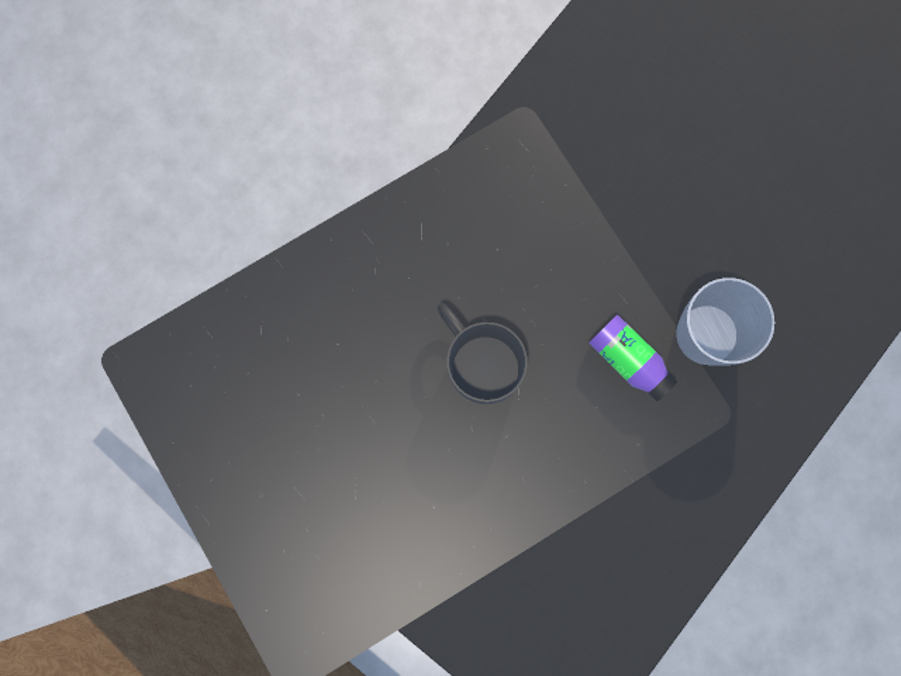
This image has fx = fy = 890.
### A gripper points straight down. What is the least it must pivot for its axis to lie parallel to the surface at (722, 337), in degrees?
Roughly 90 deg.

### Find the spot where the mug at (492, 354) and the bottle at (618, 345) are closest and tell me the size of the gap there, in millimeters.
Roughly 73 mm.

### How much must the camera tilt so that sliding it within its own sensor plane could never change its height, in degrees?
Roughly 9 deg.

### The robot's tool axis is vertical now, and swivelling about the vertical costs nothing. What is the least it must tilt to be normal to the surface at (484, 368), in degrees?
Roughly 0 deg.

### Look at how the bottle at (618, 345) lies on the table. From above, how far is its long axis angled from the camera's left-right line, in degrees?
Roughly 46 deg.

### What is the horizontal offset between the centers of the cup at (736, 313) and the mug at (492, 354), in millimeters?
Roughly 244 mm.

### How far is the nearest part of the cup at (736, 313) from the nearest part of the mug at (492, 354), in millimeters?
Roughly 161 mm.

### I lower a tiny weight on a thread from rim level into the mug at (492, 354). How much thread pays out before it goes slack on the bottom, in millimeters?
Roughly 64 mm.

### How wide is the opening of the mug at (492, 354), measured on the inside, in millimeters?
Roughly 77 mm.

